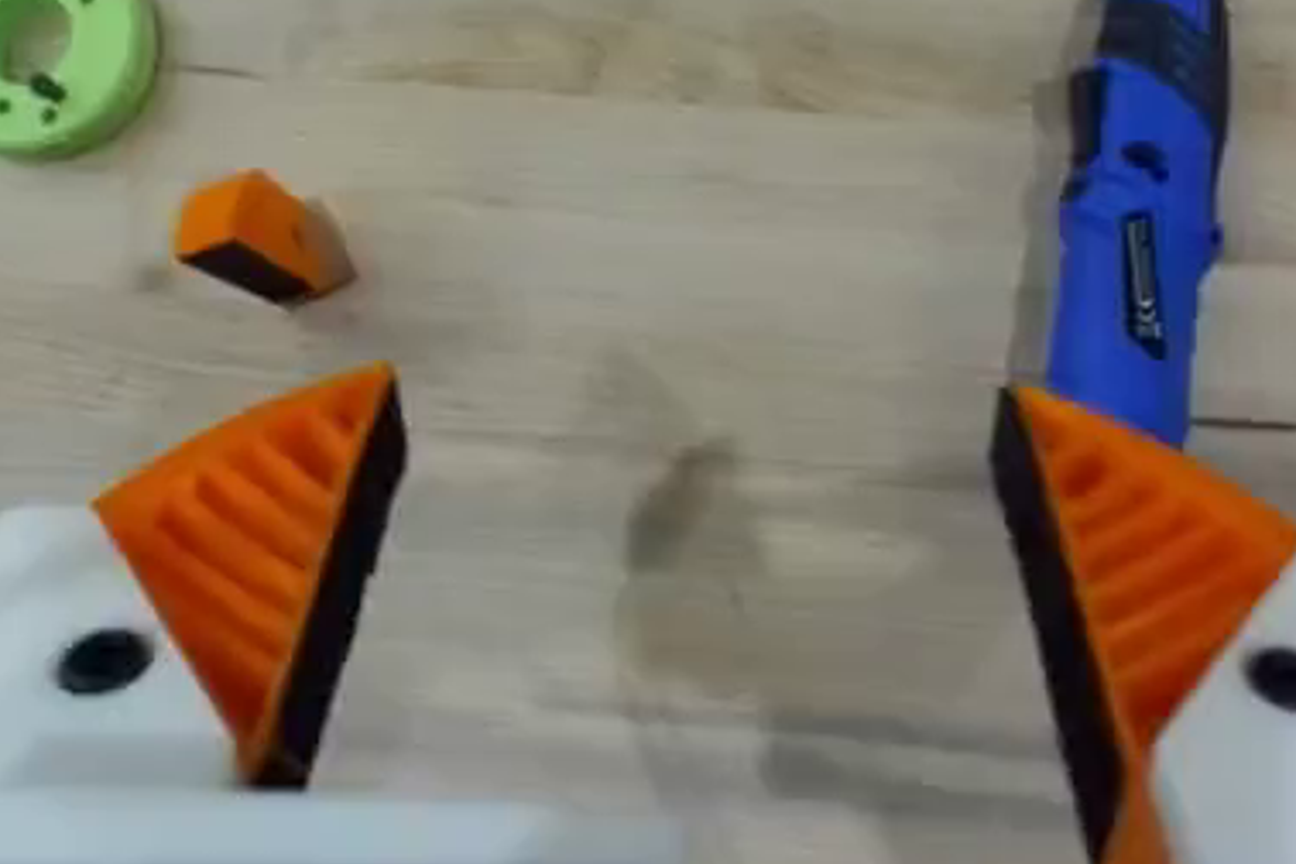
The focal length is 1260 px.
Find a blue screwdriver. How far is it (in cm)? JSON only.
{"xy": [1146, 180], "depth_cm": 42.1}
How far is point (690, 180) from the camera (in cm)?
47.3
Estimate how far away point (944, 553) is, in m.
0.445
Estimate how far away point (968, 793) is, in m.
0.431
